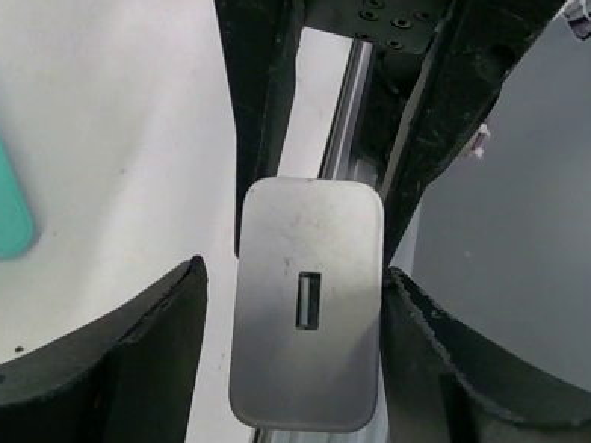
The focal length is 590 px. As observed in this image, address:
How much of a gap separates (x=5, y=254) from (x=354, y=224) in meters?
0.28

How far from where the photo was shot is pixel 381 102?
0.51 meters

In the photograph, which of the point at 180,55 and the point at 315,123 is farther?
the point at 315,123

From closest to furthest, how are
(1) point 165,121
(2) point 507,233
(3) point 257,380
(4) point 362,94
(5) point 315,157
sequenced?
(3) point 257,380 → (1) point 165,121 → (5) point 315,157 → (4) point 362,94 → (2) point 507,233

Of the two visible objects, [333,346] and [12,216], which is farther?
[12,216]

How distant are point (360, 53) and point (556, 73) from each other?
0.991ft

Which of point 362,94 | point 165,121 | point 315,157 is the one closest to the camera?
point 165,121

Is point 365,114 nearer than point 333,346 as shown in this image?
No

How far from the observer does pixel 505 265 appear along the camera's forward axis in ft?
1.79

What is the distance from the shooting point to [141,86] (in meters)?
0.42

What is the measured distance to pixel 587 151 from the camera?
67.3cm

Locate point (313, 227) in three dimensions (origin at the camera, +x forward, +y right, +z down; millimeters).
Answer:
(132, 4, 1)

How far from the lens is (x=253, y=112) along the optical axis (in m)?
0.15

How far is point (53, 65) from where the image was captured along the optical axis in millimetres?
391

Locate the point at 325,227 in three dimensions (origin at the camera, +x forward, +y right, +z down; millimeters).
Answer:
(132, 7, 1)

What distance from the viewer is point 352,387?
0.411 feet

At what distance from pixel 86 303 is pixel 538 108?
1.722ft

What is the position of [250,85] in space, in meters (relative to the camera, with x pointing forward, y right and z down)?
(0.142, -0.011, -0.033)

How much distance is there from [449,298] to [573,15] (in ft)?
1.54

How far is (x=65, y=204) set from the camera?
1.211 feet

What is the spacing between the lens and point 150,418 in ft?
0.33

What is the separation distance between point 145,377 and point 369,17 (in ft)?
0.41
